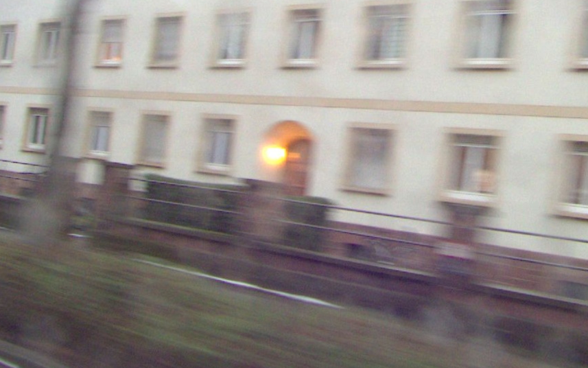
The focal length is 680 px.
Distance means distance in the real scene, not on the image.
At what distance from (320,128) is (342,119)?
0.74 meters

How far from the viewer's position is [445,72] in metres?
15.7

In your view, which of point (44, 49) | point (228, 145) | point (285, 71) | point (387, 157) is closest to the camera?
point (387, 157)

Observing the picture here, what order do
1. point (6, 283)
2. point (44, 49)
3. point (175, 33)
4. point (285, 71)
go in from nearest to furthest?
point (6, 283)
point (285, 71)
point (175, 33)
point (44, 49)

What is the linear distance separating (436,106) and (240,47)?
26.9 ft

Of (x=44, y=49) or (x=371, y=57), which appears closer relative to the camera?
(x=371, y=57)

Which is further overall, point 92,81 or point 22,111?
point 22,111

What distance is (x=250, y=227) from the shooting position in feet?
35.8

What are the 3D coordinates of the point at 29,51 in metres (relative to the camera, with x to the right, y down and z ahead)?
(-9.66, -4.71, 26.50)

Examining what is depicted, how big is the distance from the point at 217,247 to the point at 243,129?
28.2 feet

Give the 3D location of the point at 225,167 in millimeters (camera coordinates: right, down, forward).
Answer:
(-1925, -447, 19993)

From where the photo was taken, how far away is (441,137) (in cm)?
1560

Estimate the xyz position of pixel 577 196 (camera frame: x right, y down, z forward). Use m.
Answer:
(6.12, 0.24, 14.02)

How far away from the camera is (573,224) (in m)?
13.5

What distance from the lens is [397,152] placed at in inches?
641

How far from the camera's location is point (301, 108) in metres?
18.2

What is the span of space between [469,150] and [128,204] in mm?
7538

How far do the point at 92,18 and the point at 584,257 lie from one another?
10.5 m

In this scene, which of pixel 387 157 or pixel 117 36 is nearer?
pixel 387 157

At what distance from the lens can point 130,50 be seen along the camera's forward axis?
22935mm

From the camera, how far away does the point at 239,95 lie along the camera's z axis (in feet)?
64.6

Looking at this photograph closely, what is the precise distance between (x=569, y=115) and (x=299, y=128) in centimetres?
729

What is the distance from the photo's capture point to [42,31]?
26.3m
